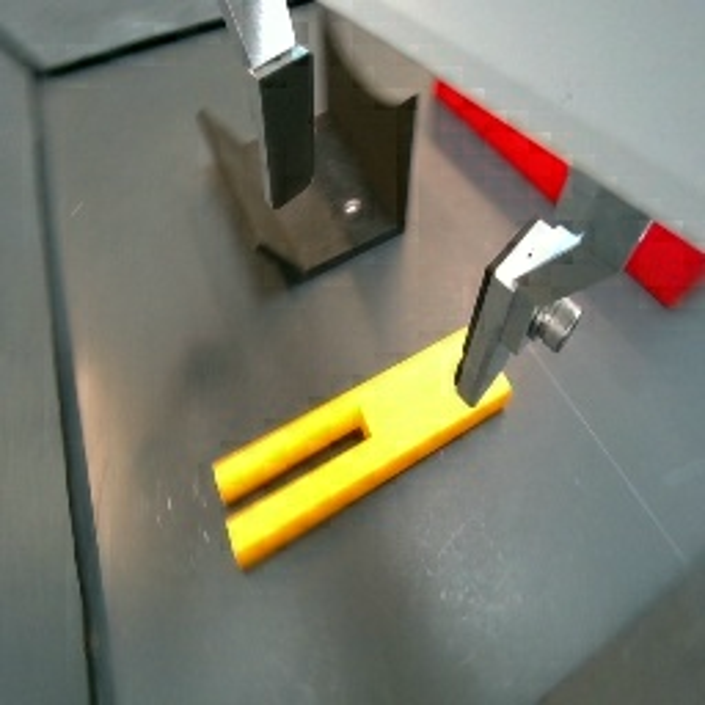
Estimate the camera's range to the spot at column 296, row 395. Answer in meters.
About 0.242 meters.

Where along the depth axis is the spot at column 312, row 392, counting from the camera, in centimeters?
That's 24.3 centimeters.

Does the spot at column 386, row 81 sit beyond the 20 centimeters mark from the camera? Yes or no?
Yes.

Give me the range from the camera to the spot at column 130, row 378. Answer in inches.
Estimated at 9.8 inches.

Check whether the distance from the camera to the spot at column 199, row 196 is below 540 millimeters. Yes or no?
Yes.

